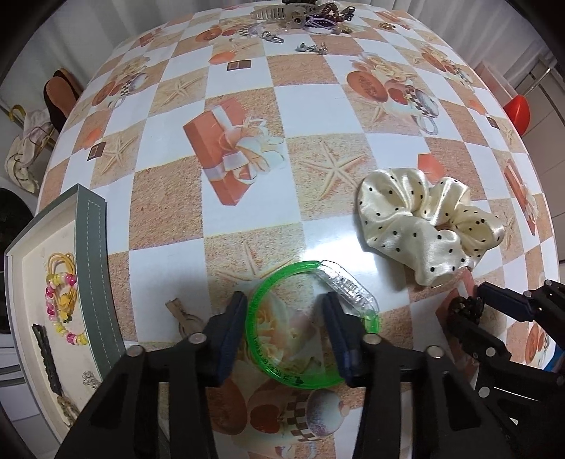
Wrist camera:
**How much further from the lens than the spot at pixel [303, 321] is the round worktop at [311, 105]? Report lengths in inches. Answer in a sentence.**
Taking the spot at pixel [303, 321] as the reference, the round worktop at [311, 105] is farther away by 1.3 inches.

